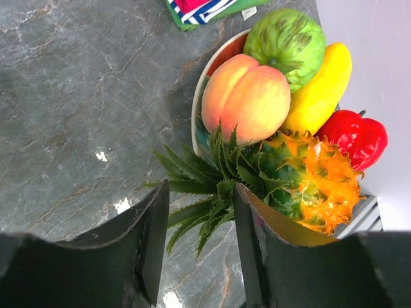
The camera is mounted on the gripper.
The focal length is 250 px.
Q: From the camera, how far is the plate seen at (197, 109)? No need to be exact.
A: ~223 mm.
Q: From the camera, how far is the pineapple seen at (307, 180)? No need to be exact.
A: ~188 mm.
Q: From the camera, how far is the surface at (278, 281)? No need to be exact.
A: ~61 mm.
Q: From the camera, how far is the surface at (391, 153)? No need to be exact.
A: ~399 mm.
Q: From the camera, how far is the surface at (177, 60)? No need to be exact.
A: ~241 mm.
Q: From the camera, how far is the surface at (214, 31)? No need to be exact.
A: ~262 mm.
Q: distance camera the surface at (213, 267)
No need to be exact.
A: ~273 mm.
